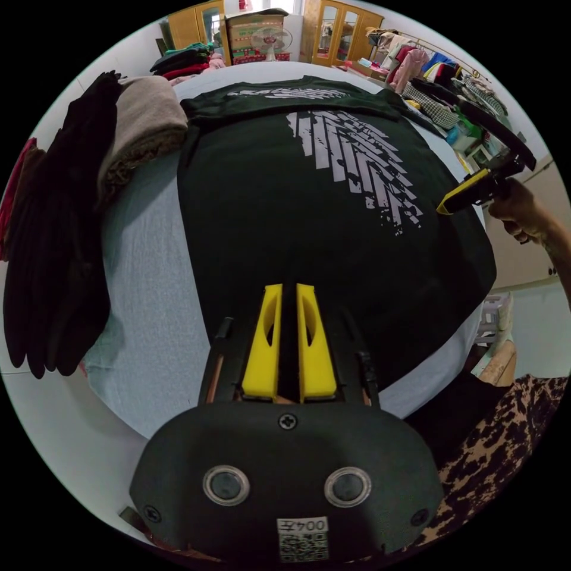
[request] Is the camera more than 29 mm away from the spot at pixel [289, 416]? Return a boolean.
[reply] true
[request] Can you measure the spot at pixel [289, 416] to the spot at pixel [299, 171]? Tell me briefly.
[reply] 243 mm
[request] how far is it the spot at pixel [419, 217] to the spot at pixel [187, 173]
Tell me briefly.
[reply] About 349 mm apart.
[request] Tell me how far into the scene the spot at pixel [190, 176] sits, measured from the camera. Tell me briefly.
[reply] Roughly 183 mm from the viewpoint.
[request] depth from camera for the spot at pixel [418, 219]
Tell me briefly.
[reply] Roughly 188 mm from the viewpoint.
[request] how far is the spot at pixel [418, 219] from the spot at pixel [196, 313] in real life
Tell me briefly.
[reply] ~318 mm
